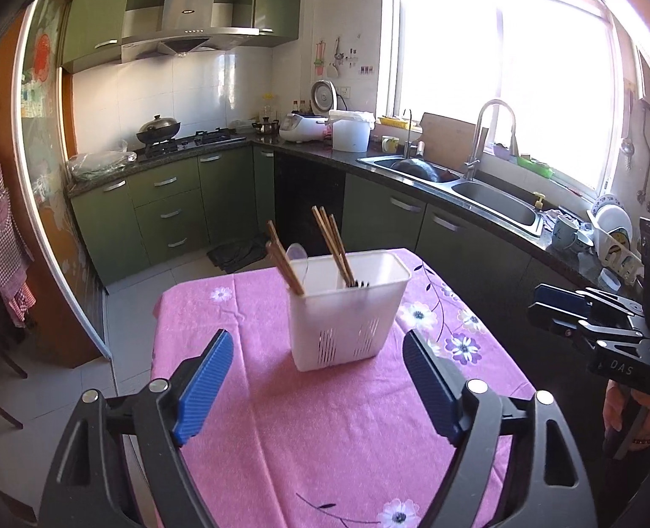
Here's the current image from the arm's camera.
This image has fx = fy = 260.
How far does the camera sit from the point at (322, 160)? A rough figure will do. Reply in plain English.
Close to 1146 mm.
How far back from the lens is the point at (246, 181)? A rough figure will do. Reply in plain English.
Estimated at 1730 mm.
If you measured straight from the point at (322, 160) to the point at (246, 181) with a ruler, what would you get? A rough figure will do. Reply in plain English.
I get 806 mm.
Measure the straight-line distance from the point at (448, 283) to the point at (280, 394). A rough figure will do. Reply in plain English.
Roughly 761 mm in a straight line.
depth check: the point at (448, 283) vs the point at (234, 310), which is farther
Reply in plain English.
The point at (448, 283) is more distant.
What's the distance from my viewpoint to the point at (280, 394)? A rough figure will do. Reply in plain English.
322 mm or so.
